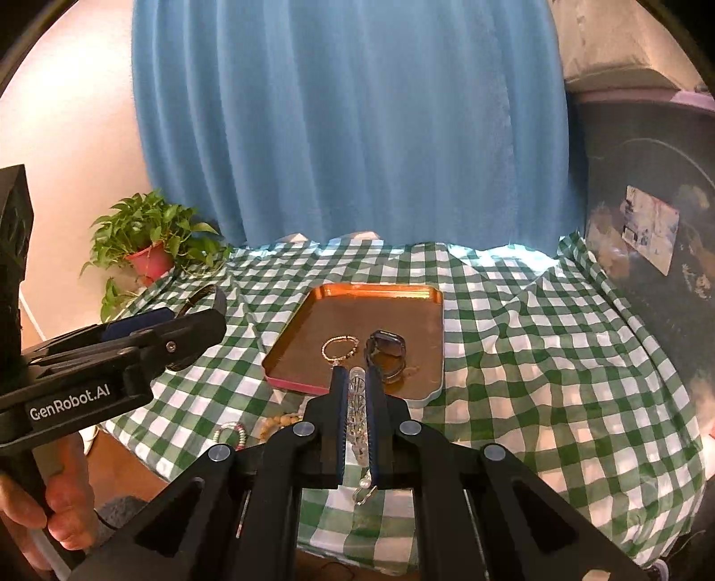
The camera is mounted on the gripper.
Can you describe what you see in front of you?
I see my black gripper over a table with a green and white checked cloth, where bracelets and a tray with a dark watch sit in front of a blue curtain, with a potted plant to the left and a person's hand at the lower left.
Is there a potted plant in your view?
Yes, there is a leafy green plant in a pot on the left.
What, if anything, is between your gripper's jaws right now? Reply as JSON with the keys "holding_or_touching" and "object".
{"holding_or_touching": true, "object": "clear beaded bracelet"}
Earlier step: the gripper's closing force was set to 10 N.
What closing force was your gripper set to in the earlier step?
It was set to 10 N.
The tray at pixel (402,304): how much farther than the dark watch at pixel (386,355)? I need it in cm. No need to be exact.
11 centimeters
